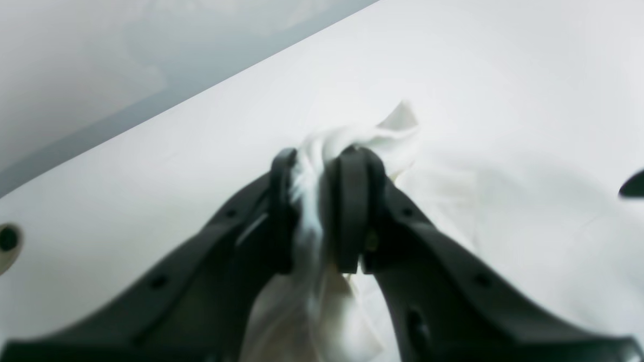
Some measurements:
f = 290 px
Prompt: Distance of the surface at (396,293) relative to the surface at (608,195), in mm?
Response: About 368 millimetres

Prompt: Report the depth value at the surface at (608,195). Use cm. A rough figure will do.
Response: About 31 centimetres

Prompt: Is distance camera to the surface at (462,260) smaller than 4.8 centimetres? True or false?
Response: False

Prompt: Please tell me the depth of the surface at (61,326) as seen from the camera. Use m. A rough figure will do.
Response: About 0.30 metres

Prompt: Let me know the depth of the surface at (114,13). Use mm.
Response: About 374 millimetres

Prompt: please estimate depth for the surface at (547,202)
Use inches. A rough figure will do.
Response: About 12 inches

